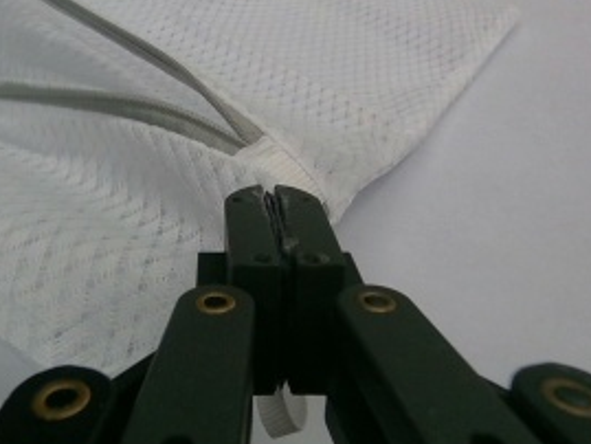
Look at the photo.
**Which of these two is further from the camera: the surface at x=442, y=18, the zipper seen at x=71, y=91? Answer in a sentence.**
The surface at x=442, y=18 sits farther back.

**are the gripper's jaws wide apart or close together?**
Close together

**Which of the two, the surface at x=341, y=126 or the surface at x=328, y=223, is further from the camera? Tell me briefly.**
The surface at x=341, y=126, by depth.

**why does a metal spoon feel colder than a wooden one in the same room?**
Metal conducts heat away from your hand faster than wood does.

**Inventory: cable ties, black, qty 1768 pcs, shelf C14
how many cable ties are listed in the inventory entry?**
The entry lists 1768 pcs of cable ties.

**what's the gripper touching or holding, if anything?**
Looks like the edge of the white mesh item

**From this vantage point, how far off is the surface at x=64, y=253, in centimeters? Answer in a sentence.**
It's 13.2 cm away.

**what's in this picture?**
A black gripper with brass-coloured rings is at the edge of a white mesh fabric item with grey trim, lying on a plain pale surface.

